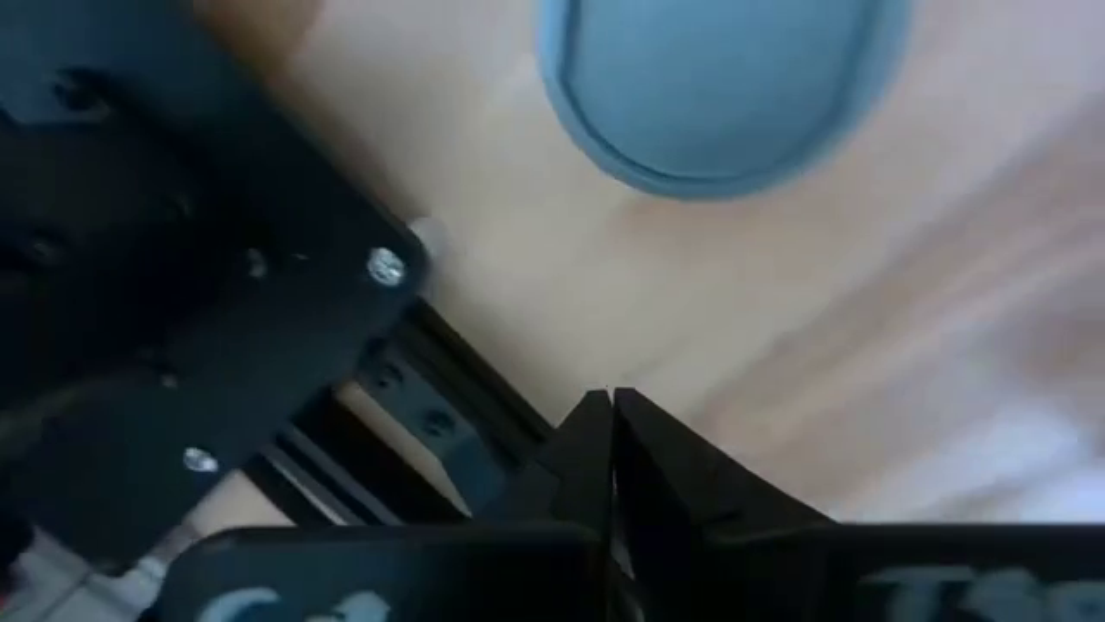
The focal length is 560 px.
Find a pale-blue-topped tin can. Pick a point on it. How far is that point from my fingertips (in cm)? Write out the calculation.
Where the fingertips would meet: at (610, 414), depth ~ 11.0 cm
Pale-blue-topped tin can: at (722, 85), depth ~ 13.0 cm
Forward = object depth - fingertip depth = 13.0 - 11.0 = 2.0 cm
Right of the fingertips ~ 2.8 cm
Down from the fingertips ~ -7.3 cm
Distance = sqrt(forward**2 + right**2 + down**2) = sqrt(2.0**2 + 2.8**2 + (-7.3)**2) = 8.1 cm
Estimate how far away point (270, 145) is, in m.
0.140
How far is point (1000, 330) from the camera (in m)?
0.146
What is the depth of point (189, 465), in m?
0.192
